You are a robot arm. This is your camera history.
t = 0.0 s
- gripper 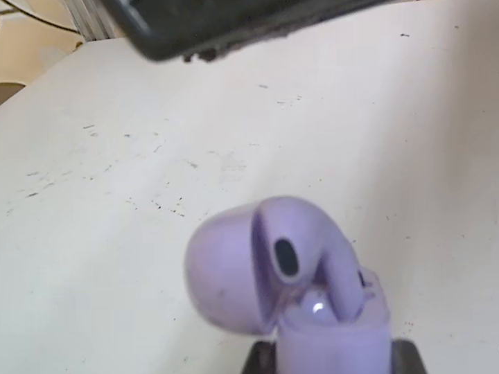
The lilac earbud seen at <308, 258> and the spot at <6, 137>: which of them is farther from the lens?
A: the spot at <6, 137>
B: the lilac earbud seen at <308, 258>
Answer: A
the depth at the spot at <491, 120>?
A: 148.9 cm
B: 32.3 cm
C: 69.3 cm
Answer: B
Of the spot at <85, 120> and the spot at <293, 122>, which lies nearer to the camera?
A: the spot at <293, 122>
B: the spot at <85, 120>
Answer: A
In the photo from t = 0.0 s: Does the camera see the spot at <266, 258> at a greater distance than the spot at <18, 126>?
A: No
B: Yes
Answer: A
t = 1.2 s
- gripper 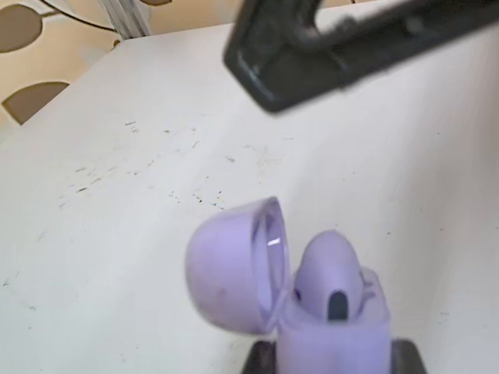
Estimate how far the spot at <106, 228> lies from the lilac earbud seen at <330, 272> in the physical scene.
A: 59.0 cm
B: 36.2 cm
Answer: B
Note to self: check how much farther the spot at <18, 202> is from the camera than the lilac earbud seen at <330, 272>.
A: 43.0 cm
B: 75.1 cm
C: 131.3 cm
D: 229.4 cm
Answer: A
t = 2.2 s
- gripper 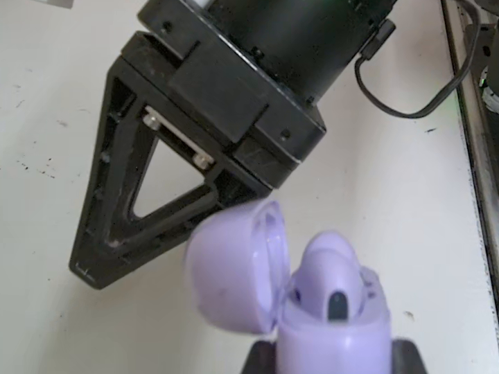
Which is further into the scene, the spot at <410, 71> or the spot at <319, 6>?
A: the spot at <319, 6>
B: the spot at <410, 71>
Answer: B
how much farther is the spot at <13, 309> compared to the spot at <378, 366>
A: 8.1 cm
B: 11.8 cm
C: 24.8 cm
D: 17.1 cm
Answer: C
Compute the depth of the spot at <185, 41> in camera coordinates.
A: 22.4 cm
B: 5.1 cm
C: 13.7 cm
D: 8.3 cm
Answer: C
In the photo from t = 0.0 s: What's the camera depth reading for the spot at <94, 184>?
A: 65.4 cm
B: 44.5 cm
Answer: B
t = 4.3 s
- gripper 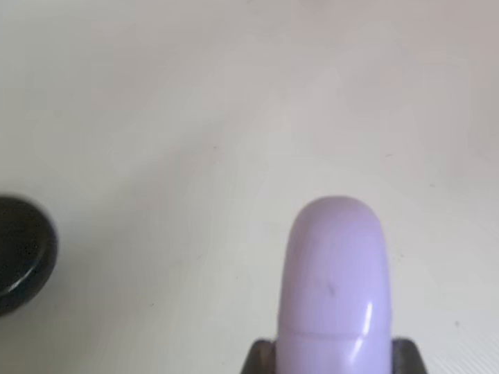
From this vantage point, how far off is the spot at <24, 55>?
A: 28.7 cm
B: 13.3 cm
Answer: A
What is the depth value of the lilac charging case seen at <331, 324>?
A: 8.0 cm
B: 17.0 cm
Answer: A
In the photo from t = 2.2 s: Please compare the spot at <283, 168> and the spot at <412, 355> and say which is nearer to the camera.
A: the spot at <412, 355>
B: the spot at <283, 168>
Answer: A
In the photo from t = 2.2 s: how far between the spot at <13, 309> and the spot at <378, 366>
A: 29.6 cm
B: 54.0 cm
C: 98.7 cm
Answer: A
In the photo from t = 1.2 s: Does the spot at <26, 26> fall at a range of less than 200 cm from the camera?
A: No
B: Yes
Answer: B
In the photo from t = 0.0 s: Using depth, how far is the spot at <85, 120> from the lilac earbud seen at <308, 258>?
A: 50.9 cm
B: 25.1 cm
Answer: A
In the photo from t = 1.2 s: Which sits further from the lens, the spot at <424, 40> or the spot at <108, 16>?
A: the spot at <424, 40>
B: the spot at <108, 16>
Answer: B
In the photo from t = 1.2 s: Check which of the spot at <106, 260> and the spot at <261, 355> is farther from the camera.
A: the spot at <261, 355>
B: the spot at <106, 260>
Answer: B
